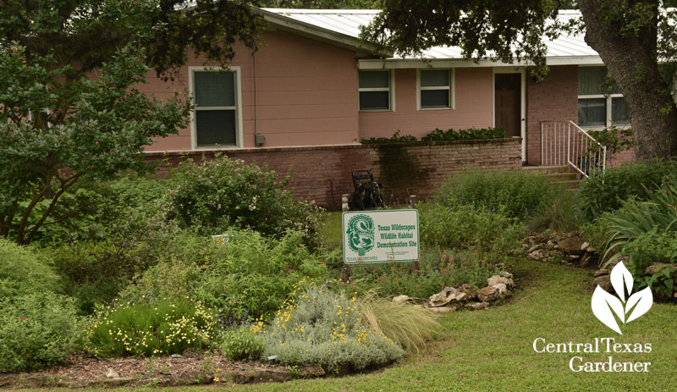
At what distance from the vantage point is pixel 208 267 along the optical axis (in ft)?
24.2

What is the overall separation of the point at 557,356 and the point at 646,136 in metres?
5.98

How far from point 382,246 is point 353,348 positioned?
2.21 m

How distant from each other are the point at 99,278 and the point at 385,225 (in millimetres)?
3305

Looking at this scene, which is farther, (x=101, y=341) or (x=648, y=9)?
(x=648, y=9)

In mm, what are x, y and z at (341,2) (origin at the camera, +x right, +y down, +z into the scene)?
(127, -8305, 30328)

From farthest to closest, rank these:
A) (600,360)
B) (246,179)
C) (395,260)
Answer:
(246,179) > (395,260) > (600,360)

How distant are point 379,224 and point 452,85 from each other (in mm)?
11310

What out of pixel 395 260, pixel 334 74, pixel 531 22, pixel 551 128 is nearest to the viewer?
pixel 395 260

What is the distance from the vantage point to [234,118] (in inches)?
622

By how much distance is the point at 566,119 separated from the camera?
19609 mm

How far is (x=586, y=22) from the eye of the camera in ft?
36.1

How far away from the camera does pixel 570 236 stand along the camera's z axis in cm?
1048

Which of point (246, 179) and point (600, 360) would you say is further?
point (246, 179)

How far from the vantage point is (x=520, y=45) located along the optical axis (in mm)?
14195

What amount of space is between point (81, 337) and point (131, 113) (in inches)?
114

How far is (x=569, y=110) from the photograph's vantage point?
64.6ft

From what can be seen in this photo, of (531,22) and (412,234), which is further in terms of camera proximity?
(531,22)

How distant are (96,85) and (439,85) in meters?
12.1

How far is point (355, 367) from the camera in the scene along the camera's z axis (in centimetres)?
589

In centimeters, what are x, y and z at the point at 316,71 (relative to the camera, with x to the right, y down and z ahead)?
(-51, -286, 1617)

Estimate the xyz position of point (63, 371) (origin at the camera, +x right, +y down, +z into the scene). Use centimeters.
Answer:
(-225, 143, 575)

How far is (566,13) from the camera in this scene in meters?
22.1
